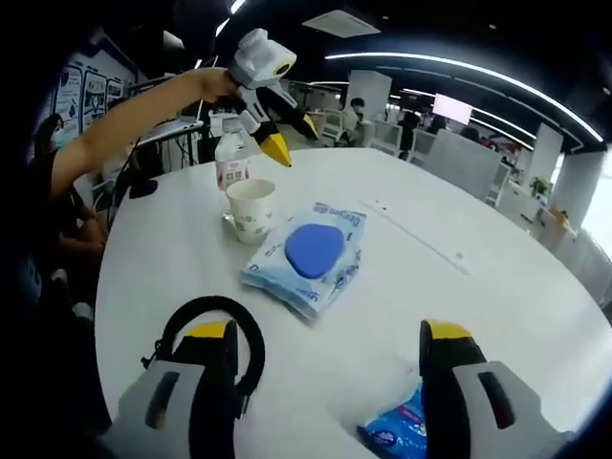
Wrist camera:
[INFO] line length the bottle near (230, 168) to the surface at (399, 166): 74.2cm
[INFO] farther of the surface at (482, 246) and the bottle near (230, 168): the surface at (482, 246)
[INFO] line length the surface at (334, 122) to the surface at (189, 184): 310.3cm
